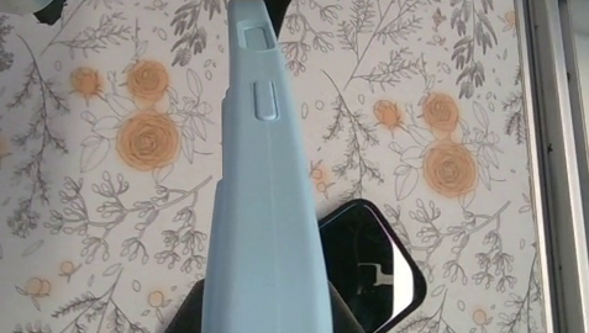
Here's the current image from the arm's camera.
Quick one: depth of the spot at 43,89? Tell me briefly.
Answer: Depth: 0.324 m.
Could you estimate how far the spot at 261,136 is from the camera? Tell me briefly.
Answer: The camera is 0.090 m from the spot at 261,136.
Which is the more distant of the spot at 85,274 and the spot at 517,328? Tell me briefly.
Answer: The spot at 517,328, by depth.
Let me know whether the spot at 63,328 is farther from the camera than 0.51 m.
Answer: no
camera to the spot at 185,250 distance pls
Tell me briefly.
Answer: About 0.325 m from the camera.
